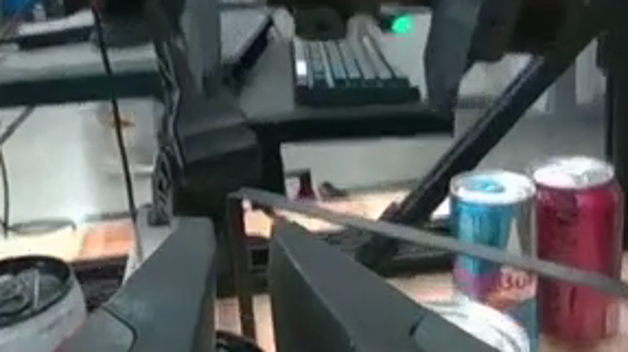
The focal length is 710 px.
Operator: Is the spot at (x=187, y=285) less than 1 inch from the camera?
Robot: no
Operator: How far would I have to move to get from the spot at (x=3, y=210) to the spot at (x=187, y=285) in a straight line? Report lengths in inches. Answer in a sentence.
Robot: My estimate is 48.5 inches.
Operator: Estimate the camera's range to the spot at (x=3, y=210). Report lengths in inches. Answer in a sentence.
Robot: I'd say 46.7 inches.
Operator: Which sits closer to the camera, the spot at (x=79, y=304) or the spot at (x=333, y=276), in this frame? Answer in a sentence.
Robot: The spot at (x=333, y=276) is closer.
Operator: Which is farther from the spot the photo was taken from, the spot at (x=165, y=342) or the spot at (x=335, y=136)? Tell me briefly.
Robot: the spot at (x=335, y=136)
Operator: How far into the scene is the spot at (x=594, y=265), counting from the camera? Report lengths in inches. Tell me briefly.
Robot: 20.6 inches, roughly.
